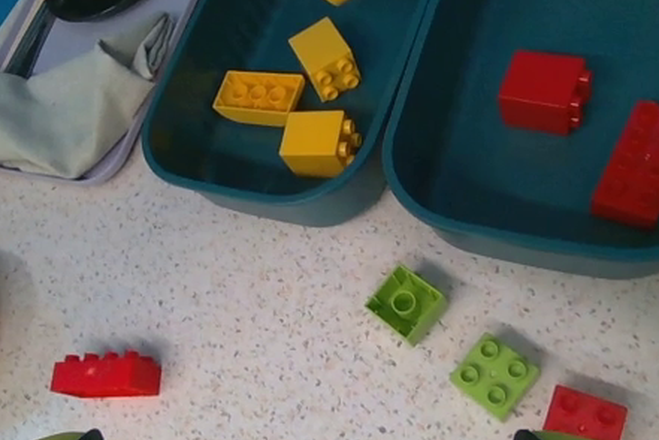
Input: If a vertical crop line were drawn between the yellow square lego at column 320, row 47 and the red lego at column 632, row 192, which side, right or left, should you keep to retain the yellow square lego at column 320, row 47?
Output: Left
Input: Which way would a fan aimed from the small green brick at column 493, row 373 at the yellow square lego at column 320, row 47 push the air, left or right as seen by the camera?
Output: Left
Input: If columns are counted from the image's right edge, is the small green brick at column 493, row 373's column number minus the red lego at column 632, row 192's positive or negative?
Output: Positive
Input: With y measured upward from the image's bottom edge, is the y of the red lego at column 632, row 192 less than the y of the yellow square lego at column 320, row 47?
Output: Yes
